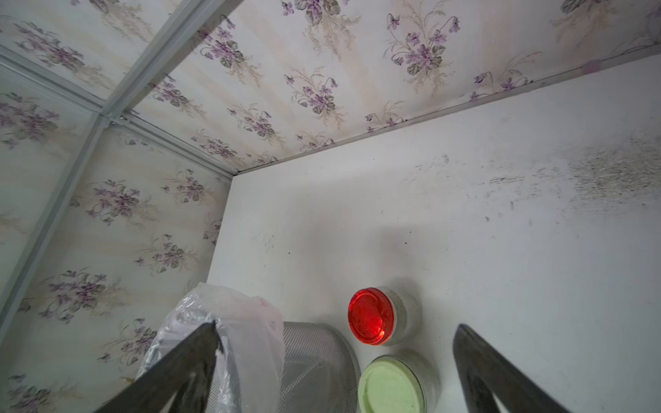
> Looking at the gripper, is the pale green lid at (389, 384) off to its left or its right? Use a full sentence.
Measured against the claw, the pale green lid at (389, 384) lies right.
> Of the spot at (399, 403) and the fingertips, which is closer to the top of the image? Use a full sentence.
The fingertips are nearer the top of the image than the spot at (399, 403).
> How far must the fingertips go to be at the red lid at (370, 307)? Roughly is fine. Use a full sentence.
Right now, the red lid at (370, 307) is 22 cm from the gripper tips.
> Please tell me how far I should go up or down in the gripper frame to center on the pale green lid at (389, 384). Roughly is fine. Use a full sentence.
For the arm to point straight at the pale green lid at (389, 384), its up/down shift in the gripper frame is 24 cm down.
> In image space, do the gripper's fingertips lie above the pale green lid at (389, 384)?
Yes.
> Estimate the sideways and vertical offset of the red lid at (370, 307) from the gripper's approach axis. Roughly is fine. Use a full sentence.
In the gripper's frame, pointing the fingers straight at the red lid at (370, 307) calls for a shift of 5 cm right and 16 cm down.
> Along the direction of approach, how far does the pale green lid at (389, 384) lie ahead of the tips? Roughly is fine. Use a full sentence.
Along the tool axis, the pale green lid at (389, 384) sits beyond the tool tip by 11 cm.
